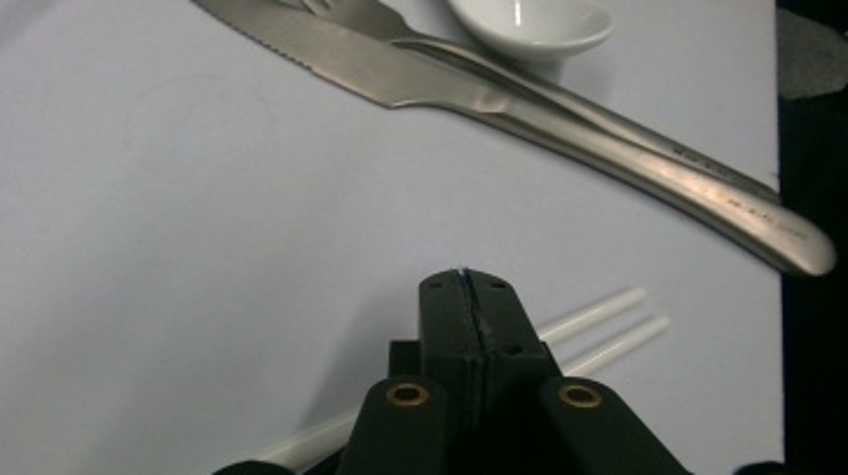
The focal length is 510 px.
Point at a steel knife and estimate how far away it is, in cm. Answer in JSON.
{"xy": [385, 73], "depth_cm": 16.0}
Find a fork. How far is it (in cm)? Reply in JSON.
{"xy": [397, 36], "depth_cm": 16.8}
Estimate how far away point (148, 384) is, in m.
0.111
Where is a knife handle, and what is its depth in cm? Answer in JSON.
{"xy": [774, 232], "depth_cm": 14.8}
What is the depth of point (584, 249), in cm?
14.5
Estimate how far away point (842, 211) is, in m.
0.219
